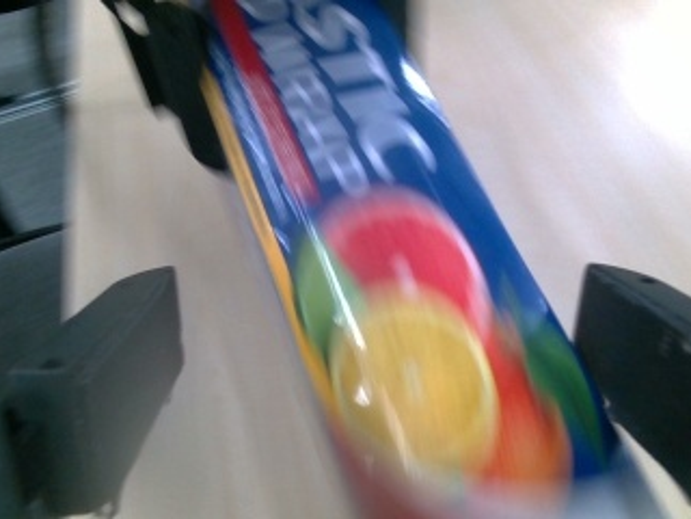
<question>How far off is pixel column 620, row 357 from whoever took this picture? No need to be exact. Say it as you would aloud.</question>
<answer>Seventy-nine millimetres</answer>
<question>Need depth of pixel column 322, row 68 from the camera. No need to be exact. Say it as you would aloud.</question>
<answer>One hundred nine millimetres</answer>
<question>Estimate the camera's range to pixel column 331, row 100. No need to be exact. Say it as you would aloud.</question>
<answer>One hundred six millimetres</answer>
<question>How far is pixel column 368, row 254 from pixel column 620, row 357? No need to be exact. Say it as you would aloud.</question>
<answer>Forty-seven millimetres</answer>
